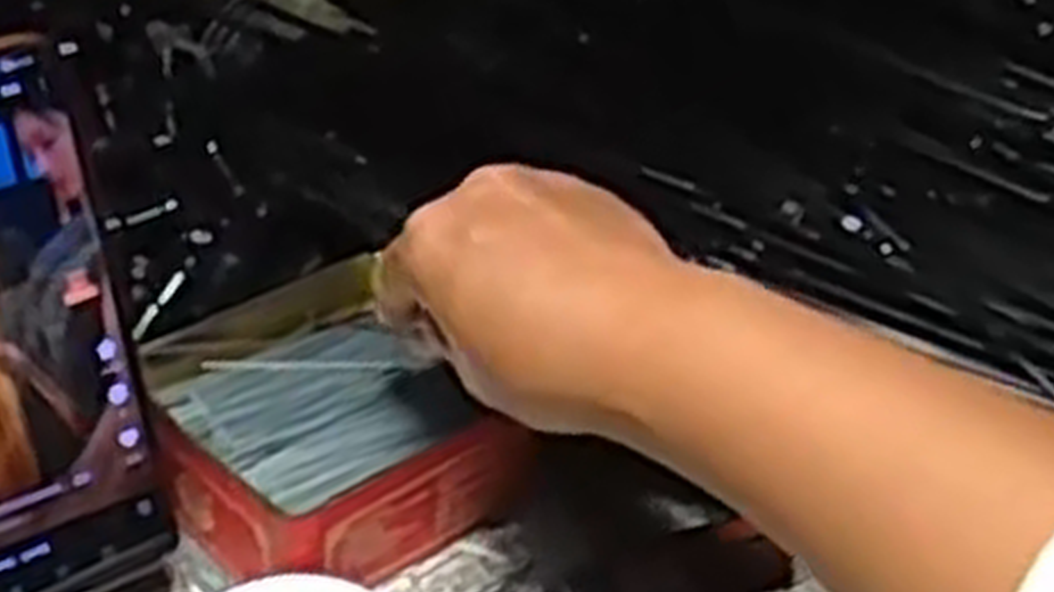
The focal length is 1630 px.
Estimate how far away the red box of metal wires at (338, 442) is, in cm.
55.9
